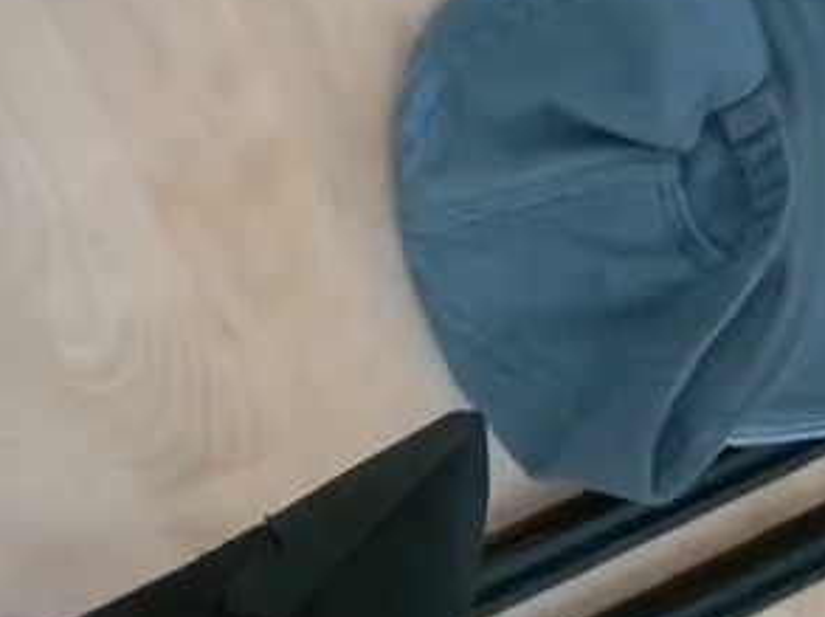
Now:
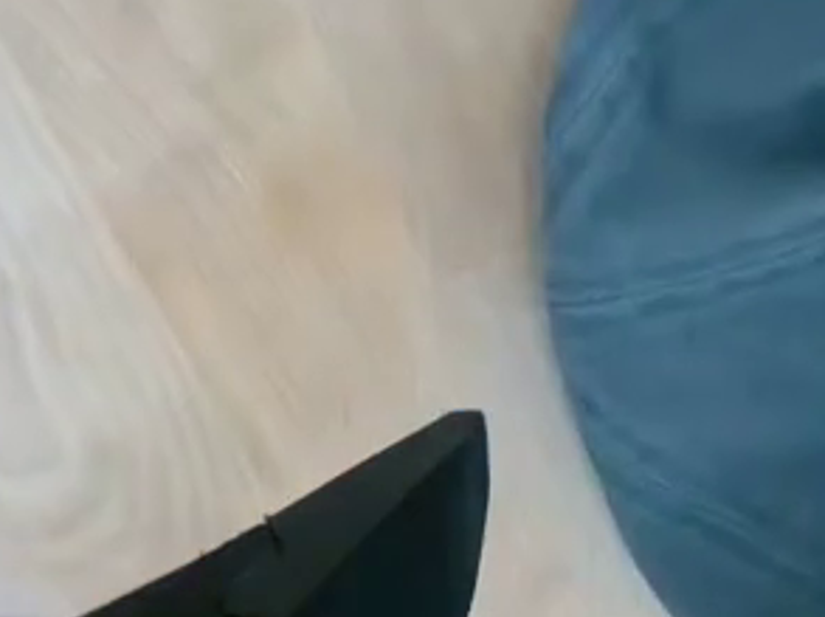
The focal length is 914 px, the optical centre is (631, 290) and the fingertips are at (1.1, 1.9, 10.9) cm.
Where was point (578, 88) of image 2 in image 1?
[412, 102]
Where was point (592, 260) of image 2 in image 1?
[421, 199]
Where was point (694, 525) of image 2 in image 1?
[491, 360]
